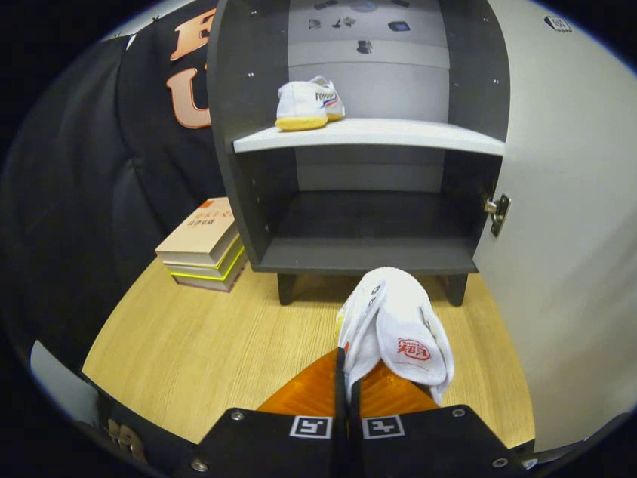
How far apart are the metal hinge @ (497, 212) and the light grey shelf @ (383, 133) in real space, point to point? Roughly is fine.
Answer: 174 millimeters
How distant is the yellowish sole @ (301, 124) from the light wood-grain tabletop @ (209, 346)? Roughly is fine.
Answer: 407 millimeters
From where this photo was taken, how far away is pixel (238, 124)? Roughly is fine.
Answer: 261 millimeters
From where this photo was taken, how far away is the yellowish sole @ (301, 124)? Roughly is fine.
Answer: 251 millimeters
